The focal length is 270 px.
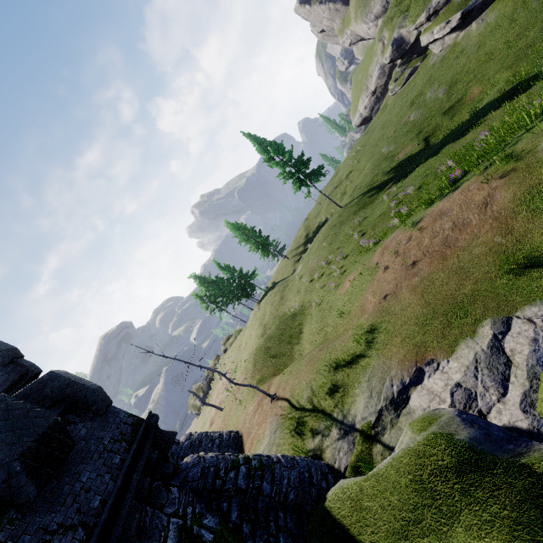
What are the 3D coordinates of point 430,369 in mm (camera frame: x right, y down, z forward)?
(5296, 3263, 9039)

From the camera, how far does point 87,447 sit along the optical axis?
21.5 feet

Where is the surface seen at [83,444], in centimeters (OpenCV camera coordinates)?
(-455, 418, 658)

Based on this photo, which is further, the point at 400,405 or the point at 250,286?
the point at 250,286

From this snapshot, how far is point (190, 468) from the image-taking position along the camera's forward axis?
802cm

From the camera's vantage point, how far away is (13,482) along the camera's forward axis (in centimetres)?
471

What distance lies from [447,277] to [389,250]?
487 cm

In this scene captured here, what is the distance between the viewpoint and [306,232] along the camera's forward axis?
49969 millimetres

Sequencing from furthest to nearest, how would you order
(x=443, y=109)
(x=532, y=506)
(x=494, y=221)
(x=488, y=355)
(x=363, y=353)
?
(x=443, y=109) → (x=363, y=353) → (x=494, y=221) → (x=488, y=355) → (x=532, y=506)

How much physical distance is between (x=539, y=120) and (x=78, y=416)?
757 inches

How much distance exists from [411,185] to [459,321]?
53.1 feet

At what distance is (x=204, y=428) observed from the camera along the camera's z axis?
1540 inches

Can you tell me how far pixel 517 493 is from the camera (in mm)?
5121

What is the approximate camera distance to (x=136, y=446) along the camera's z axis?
23.9ft

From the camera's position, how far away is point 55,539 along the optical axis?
458 centimetres

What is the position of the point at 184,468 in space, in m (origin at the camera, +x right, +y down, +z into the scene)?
(-2.58, 5.85, 8.05)

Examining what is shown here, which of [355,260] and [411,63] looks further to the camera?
[411,63]

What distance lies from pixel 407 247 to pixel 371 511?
11.0 metres

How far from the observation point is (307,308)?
2452 centimetres

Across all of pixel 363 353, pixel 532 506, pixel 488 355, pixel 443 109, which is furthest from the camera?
pixel 443 109

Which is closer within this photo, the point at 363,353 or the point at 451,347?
the point at 451,347

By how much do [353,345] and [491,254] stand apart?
21.5ft

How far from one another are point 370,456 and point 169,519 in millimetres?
6144
